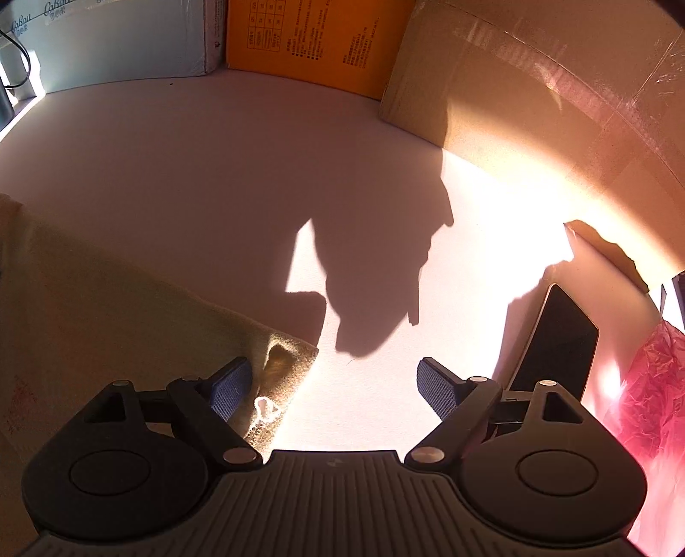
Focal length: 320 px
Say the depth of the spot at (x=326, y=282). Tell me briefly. Looks like 7.2 inches.
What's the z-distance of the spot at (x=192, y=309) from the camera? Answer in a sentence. Its depth is about 6.2 inches.
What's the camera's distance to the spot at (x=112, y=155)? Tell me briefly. Looks like 8.0 inches.
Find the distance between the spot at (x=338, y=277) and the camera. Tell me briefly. Somewhere near 7.4 inches.
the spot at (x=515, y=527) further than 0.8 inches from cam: Yes
